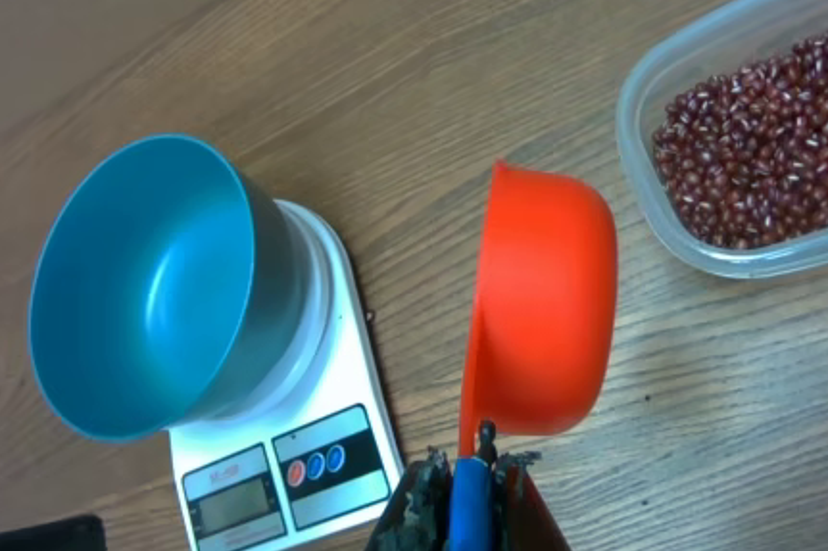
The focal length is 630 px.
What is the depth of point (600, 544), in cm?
31.3
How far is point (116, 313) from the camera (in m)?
0.40
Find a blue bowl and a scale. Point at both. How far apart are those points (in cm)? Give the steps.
Blue bowl: at (170, 281), depth ≈ 40.7 cm
Scale: at (289, 463), depth ≈ 36.9 cm
Difference across the image ≈ 14.0 cm
Depth difference = 40.7 − 36.9 = 3.8 cm
Straight-line distance = √(difference across the image² + depth difference²) = √(14.0² + 3.8²) = 14.5 cm
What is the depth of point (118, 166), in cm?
36.2
